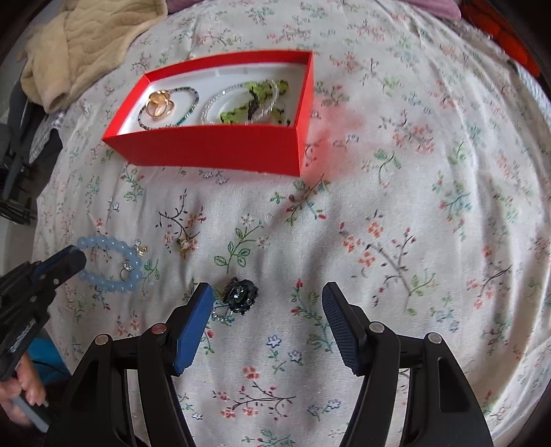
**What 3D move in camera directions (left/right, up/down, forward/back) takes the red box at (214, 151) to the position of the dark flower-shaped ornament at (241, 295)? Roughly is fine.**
2 cm right, 10 cm down, 1 cm back.

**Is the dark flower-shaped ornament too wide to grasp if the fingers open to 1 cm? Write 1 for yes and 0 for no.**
1

